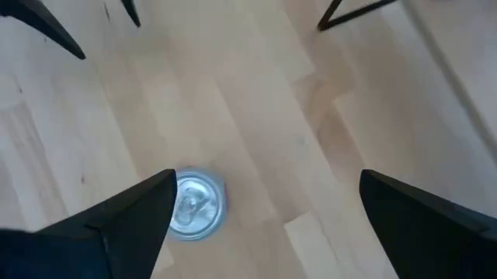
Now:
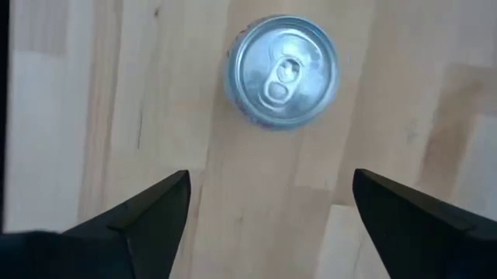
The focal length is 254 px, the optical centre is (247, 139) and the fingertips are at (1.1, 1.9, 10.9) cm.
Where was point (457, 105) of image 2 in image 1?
[317, 102]
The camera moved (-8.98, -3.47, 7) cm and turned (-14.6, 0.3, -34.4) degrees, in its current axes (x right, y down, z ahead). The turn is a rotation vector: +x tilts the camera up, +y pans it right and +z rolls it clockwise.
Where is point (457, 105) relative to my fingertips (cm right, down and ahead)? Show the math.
In image 1: (317, 102)
Lens distortion: small
With the camera's turn undone = (317, 102) rotated by (14.6, -0.3, 34.4) degrees = (347, 86)
Parallax in x = 347 - 457 = -110 px
Pixels from centre = 347 - 247 = 100 px
Depth = (focal length × move right - pixels from centre × move ahead) / parallax = (254 × (-8.98) - 100 × 7) / (-110) = (-2280.92 - 700) / (-110) = -2980.92 / (-110) = 27.1 cm
Right of the camera ≈ 22.8 cm
Down from the camera ≈ -3.7 cm
Offset = (right, down, depth) - fingertips = (22.8, -3.7, 27.1) - (1.1, 1.9, 10.9) = (21.7, -5.6, 16.2) cm
Would the fingertips close on that exact spot? no
